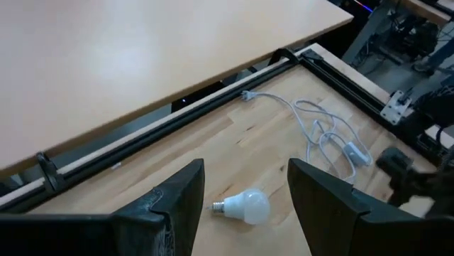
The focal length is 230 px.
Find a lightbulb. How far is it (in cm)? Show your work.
Pixel: (245, 206)
Edges: (237, 218), (246, 190)
Apparent size = sqrt((246 - 237)^2 + (218 - 190)^2) = 29 px
Actual size: about 5.1 cm
Distance from the camera = focal length * actual size / apparent size = 230 * 5.1 / 29 = 40.4 cm
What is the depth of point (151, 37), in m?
0.657
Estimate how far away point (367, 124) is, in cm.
65.7
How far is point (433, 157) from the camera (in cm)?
61.5
